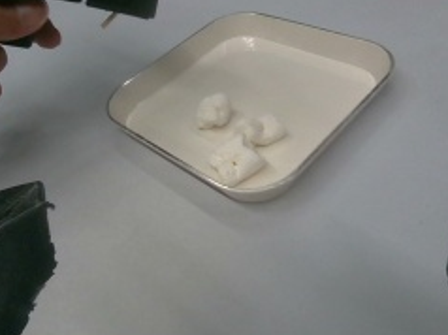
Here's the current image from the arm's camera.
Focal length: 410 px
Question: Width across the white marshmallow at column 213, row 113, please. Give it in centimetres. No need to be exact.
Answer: Maybe 2 cm.

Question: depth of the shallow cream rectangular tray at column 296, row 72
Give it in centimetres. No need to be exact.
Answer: About 29 cm.

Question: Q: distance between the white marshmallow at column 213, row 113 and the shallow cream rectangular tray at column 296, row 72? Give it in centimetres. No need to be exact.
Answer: That's roughly 7 cm.

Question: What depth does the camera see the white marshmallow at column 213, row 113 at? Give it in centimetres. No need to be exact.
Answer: About 26 cm from the camera.

